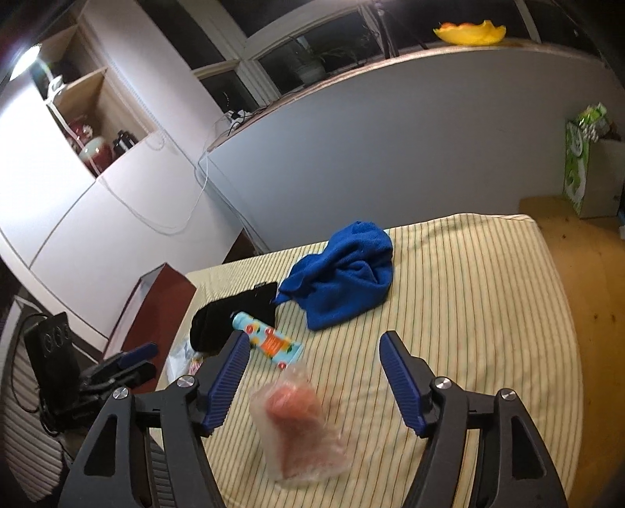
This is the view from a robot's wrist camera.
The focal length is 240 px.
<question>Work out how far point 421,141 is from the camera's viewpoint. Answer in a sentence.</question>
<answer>The distance between the lens and point 421,141 is 48.2 centimetres.</answer>
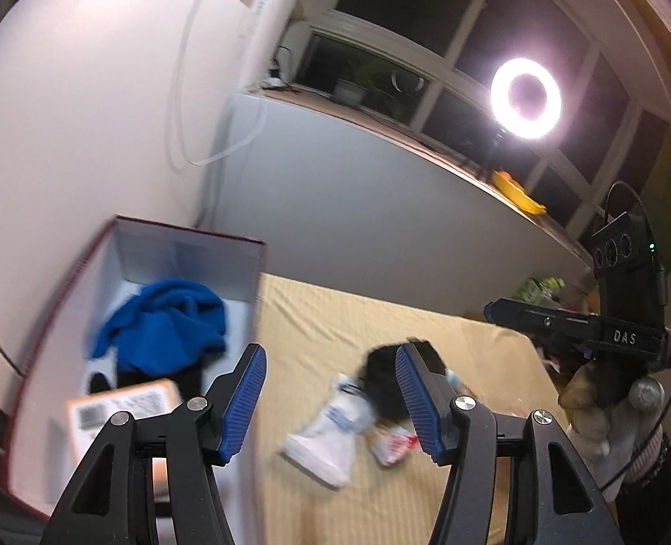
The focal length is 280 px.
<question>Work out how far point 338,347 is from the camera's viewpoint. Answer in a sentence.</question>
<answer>The distance between the lens and point 338,347 is 35.4 centimetres.</answer>
